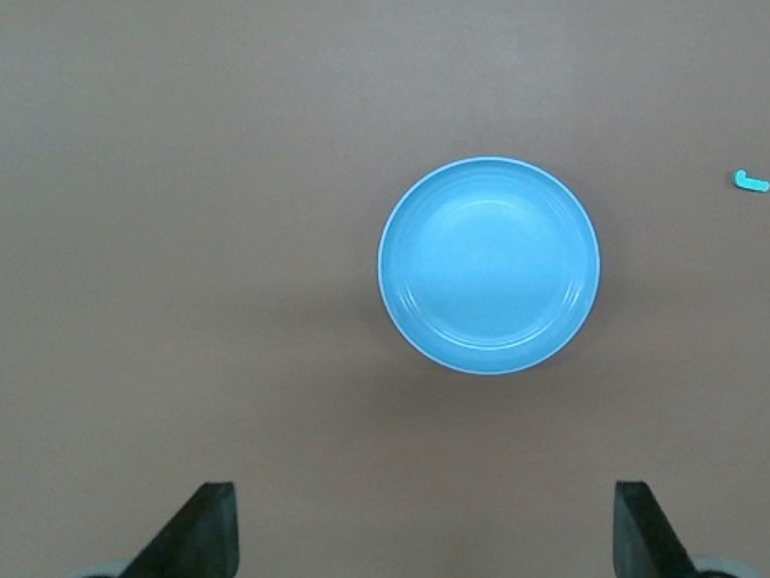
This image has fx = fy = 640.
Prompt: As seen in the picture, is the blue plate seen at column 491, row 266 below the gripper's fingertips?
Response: no

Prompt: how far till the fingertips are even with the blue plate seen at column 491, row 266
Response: approximately 42.8 cm

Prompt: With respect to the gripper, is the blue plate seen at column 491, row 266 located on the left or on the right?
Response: right

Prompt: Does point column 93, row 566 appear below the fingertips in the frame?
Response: yes

